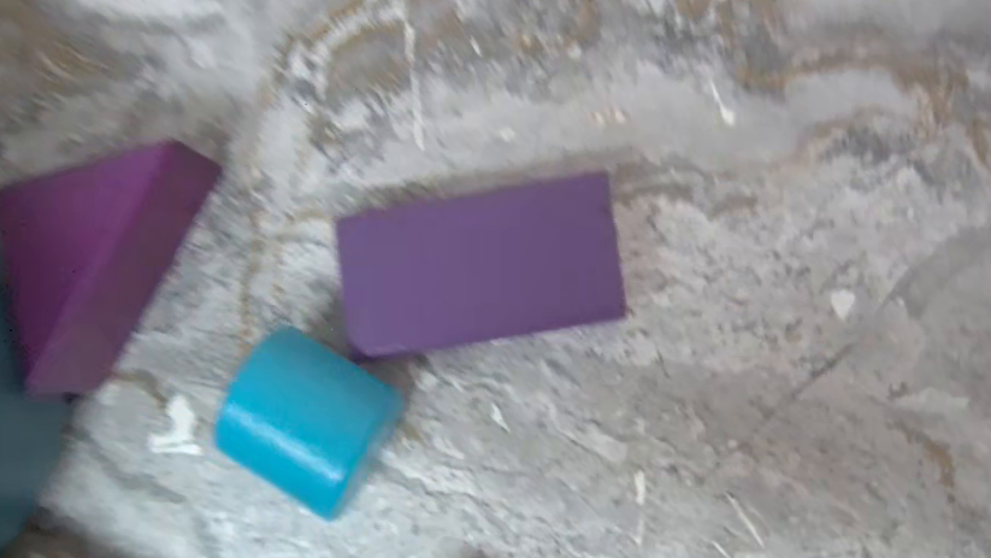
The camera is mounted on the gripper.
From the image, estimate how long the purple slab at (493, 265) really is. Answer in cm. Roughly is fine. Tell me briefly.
Physically, the purple slab at (493, 265) is about 6 centimeters in length.
